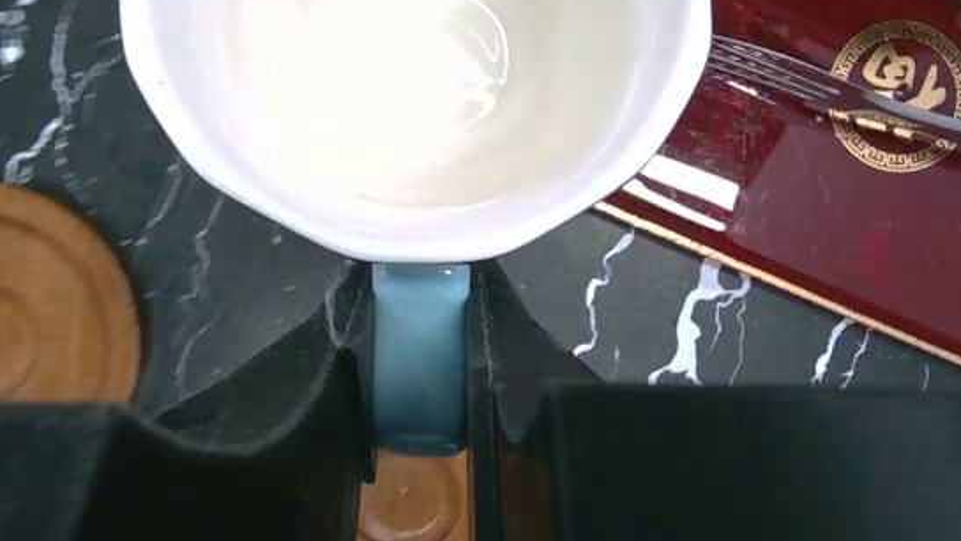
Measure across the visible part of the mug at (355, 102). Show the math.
True size ≈ 7.3 cm
Edge pixels: (147, 102), (686, 102)
Size in pixels = 686 - 147 = 539 px
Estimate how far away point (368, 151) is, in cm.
11.5
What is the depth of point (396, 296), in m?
0.114
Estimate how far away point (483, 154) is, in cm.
11.5
